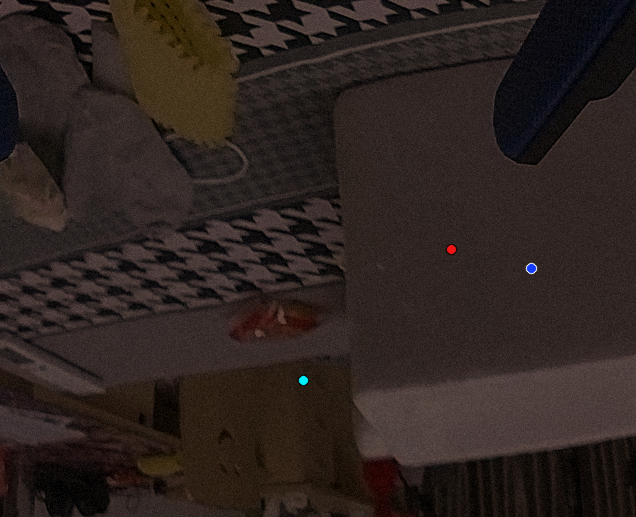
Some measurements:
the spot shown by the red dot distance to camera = 0.229 m
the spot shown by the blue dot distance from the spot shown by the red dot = 0.034 m
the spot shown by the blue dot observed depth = 0.215 m
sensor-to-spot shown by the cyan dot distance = 2.035 m
